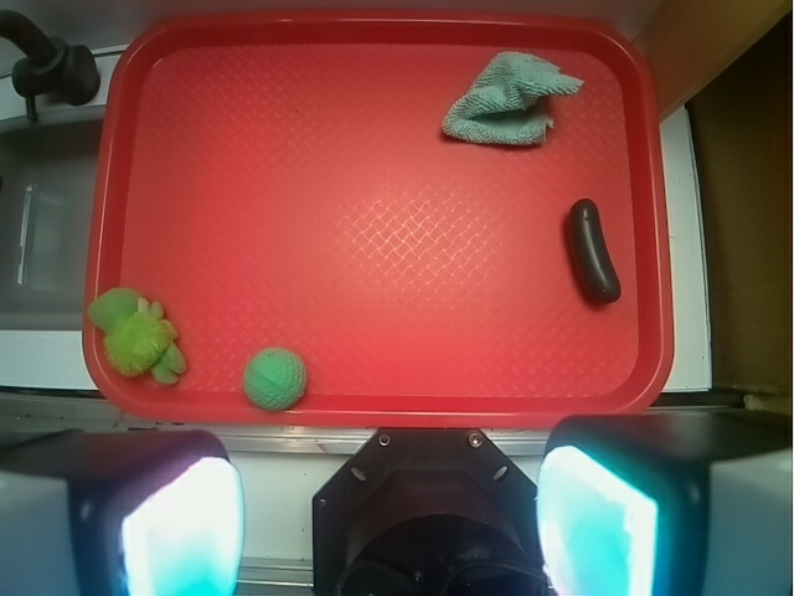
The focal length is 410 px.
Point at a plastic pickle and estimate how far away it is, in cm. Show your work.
Location: (592, 250)
Edges: (570, 258), (606, 248)
Span in pixels = sqrt((606 - 570)^2 + (258 - 248)^2) = 37 px
Real span ≈ 2.5 cm
Depth = focal length * real span / span in pixels = 410 * 2.5 / 37 = 27.7 cm
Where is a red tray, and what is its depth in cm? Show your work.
Location: (374, 148)
Edges: (94, 214), (665, 226)
Span in pixels = sqrt((665 - 94)^2 + (226 - 214)^2) = 571 px
Real span ≈ 43.4 cm
Depth = focal length * real span / span in pixels = 410 * 43.4 / 571 = 31.2 cm
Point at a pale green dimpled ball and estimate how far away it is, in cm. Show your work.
Location: (274, 379)
Edges: (243, 379), (307, 379)
Span in pixels = 307 - 243 = 64 px
Real span ≈ 4.3 cm
Depth = focal length * real span / span in pixels = 410 * 4.3 / 64 = 27.5 cm
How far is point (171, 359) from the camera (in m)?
0.291
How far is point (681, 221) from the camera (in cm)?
31.6
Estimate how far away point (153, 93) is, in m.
0.323
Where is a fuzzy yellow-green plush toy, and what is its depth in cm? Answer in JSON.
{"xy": [135, 334], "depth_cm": 28.2}
